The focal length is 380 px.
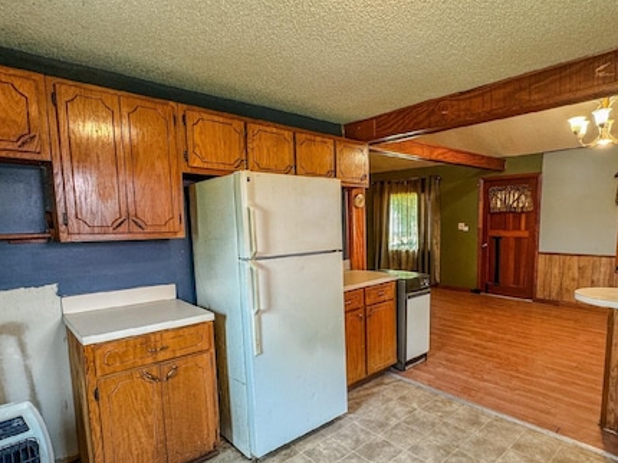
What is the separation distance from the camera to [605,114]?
300cm

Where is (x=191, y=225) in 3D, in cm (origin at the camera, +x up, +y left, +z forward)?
(3, 78, 277)

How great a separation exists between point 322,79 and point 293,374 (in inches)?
75.8

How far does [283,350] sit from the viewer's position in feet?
7.69

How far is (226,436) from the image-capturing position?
2.53 meters

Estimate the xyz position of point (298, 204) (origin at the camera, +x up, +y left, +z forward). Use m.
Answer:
(0.16, 0.04, 2.38)

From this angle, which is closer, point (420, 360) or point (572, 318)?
point (420, 360)

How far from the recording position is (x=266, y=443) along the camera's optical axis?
227cm

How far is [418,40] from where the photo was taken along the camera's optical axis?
1.96 metres

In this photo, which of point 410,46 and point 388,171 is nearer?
point 410,46

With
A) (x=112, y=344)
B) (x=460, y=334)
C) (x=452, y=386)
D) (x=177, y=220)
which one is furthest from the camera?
(x=460, y=334)

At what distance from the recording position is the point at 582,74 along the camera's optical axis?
205cm

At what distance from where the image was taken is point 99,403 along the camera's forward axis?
78.0 inches

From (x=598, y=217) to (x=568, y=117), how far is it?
6.11 ft

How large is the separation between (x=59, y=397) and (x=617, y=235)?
644cm

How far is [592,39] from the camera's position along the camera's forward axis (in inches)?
72.3

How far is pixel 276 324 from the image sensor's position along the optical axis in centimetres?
231

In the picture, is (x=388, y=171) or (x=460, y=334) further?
(x=388, y=171)

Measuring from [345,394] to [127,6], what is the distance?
8.29ft

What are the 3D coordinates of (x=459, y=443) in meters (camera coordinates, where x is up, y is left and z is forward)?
(-1.38, -0.98, 2.23)

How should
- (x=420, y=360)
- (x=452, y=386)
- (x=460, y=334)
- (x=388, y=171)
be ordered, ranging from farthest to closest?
(x=388, y=171), (x=460, y=334), (x=420, y=360), (x=452, y=386)

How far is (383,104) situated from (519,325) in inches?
136

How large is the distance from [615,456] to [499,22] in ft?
8.31
